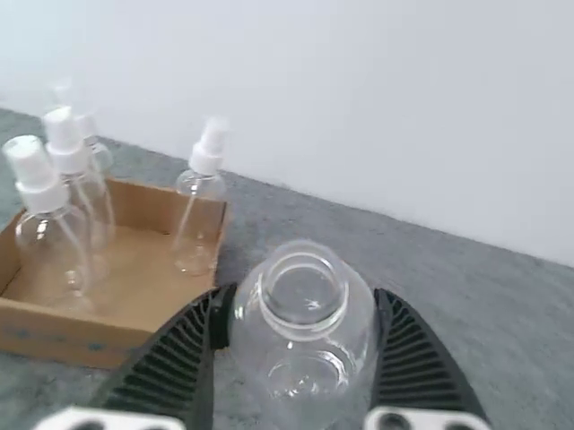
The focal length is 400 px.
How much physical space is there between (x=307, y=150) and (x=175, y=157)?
0.644 ft

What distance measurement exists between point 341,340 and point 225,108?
1.537 feet

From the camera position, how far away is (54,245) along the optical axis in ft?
0.925

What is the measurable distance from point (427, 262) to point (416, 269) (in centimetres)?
2.5

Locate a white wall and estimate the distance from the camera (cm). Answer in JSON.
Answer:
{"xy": [359, 90], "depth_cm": 49.1}

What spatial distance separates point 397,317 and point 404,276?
38.6 cm

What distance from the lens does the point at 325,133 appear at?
529 millimetres

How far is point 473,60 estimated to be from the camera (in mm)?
453

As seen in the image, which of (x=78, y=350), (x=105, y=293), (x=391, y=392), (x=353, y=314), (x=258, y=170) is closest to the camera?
(x=391, y=392)

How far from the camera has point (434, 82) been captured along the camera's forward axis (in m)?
0.473

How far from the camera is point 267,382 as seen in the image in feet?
0.387

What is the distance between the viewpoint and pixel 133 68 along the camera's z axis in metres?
0.532

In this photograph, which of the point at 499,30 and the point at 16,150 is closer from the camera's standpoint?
the point at 16,150

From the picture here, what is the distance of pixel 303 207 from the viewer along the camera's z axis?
546mm

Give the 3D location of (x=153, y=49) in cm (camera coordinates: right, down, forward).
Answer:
(-17.8, -21.0, 51.2)

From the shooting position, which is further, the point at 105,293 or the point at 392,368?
the point at 105,293

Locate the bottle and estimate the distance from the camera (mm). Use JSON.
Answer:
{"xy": [302, 334], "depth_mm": 112}

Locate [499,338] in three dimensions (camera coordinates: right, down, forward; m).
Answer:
(0.222, 0.133, 0.443)

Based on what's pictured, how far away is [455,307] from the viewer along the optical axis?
46.3cm
